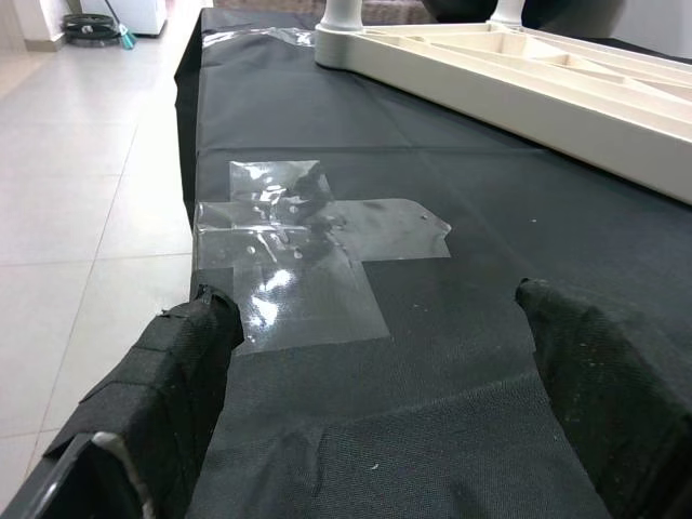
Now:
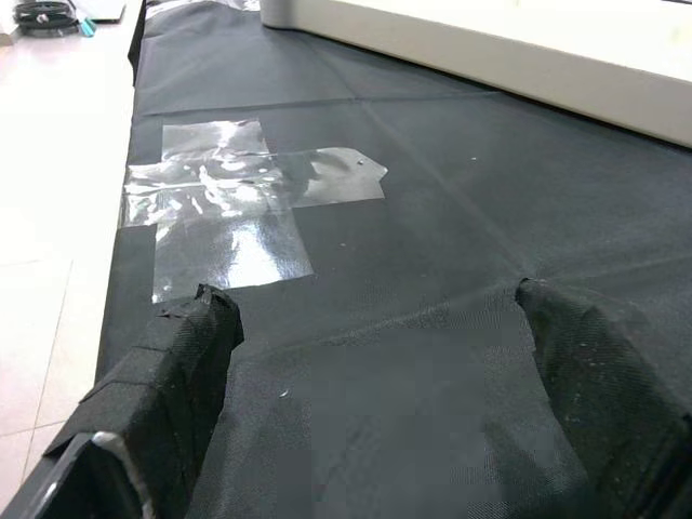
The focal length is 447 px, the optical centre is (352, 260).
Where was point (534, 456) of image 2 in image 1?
out of view
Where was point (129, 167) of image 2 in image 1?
[198, 203]
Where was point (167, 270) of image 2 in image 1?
[247, 319]
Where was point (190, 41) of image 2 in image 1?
[247, 74]
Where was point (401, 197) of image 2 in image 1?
[467, 258]
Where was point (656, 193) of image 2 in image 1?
out of view
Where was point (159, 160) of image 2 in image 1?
[228, 198]
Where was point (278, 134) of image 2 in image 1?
[341, 180]
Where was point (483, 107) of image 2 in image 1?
[536, 166]
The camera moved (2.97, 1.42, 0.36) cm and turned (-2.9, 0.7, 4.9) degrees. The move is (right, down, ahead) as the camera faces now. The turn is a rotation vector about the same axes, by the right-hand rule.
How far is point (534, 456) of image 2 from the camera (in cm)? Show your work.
Same point in image 1: out of view, so can't triangulate
Depth ~ 12.3 cm
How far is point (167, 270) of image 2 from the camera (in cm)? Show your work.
Same point in image 1: (247, 319)
Lens distortion: small
Corrected for the turn = (247, 319) rotated by (2.9, -0.7, -4.9) degrees = (246, 305)
Shift in x = 246 - 167 = 79 px
Pixels from centre = 246 - 352 = -106 px
Depth = (focal length * move right - pixels from centre * move ahead) / shift = (447 * 2.97 - (-106) * 0.36) / 79 = (1327.59 - (-38.16)) / 79 = 1365.75 / 79 = 17.3 cm
